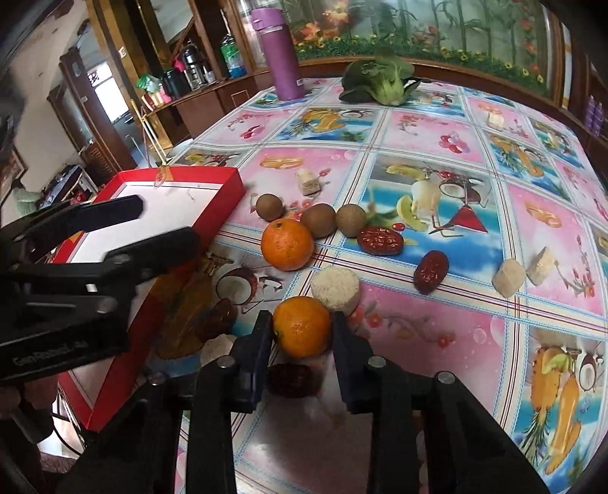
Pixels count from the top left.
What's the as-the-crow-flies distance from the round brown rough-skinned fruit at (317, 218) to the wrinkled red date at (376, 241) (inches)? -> 1.7 in.
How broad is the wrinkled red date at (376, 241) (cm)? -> 1.8 cm.
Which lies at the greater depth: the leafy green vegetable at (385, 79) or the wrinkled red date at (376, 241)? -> The leafy green vegetable.
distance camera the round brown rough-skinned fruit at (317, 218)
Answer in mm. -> 157 mm.
